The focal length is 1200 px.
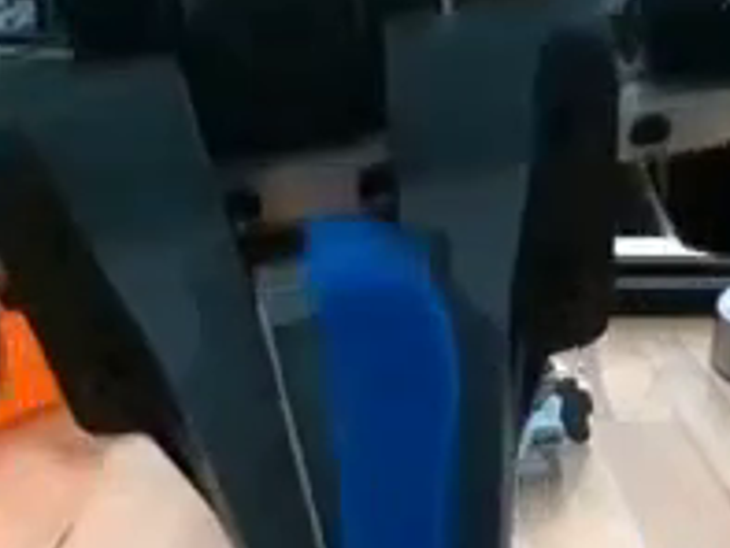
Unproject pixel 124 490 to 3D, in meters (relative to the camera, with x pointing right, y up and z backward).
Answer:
(-0.106, -0.096, -0.532)

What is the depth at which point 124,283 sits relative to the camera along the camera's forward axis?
145mm

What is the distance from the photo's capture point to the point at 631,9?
6.67 inches

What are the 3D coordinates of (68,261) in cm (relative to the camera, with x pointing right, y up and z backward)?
(-3.7, 0.1, -15.3)

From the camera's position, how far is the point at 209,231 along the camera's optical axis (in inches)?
5.86

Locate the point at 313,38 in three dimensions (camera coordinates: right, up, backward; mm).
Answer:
(-7, 31, -170)

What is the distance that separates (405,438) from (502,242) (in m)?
0.04

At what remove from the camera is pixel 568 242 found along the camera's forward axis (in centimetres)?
16.0

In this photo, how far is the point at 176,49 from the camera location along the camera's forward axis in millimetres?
170

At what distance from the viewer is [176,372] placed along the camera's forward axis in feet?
0.45

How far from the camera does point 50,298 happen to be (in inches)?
6.28

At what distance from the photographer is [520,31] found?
163 mm

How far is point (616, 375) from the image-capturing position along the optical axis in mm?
668

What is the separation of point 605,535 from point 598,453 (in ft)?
0.27
